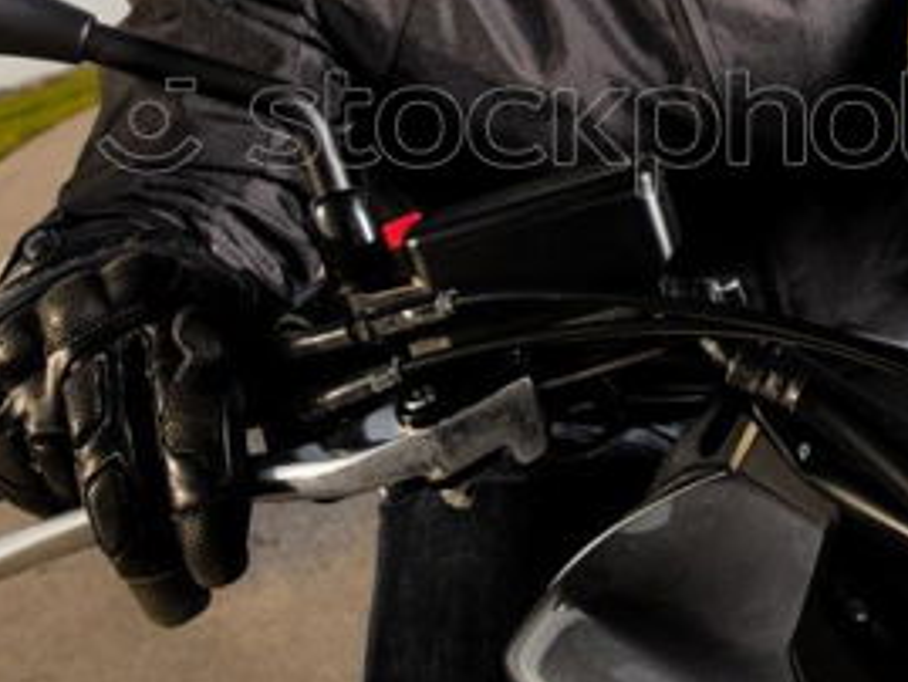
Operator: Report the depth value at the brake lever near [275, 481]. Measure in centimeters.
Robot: Approx. 87.3 centimeters.
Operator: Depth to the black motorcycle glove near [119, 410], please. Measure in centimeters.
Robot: Approx. 86.5 centimeters.
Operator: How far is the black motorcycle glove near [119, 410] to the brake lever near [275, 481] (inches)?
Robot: Approx. 2.3 inches.
